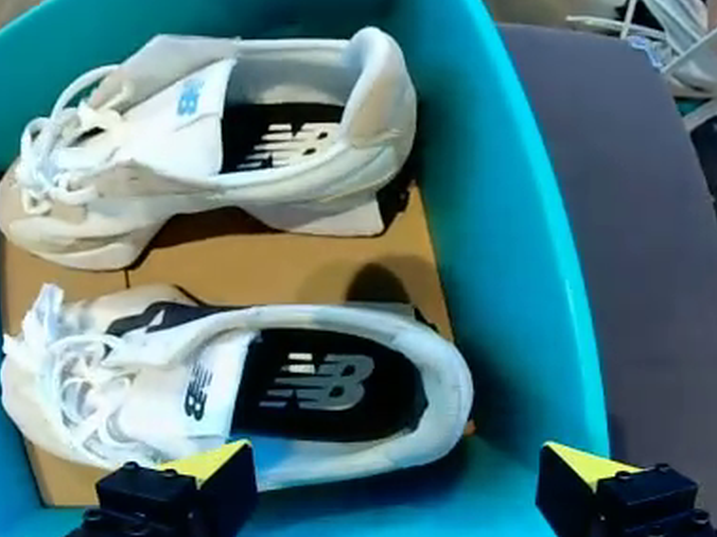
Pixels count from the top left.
Question: Estimate how far pixel (201, 471) lies from pixel (352, 19) in the physical scene. (in inches) Leave out the unit.
Answer: 10.1

Question: Using depth, how far is pixel (301, 379) from pixel (390, 129), in inches? Leave out the unit.
Answer: 5.1

Question: Pixel (528, 246) and pixel (201, 471): which of them is farther from the lens?
Answer: pixel (528, 246)

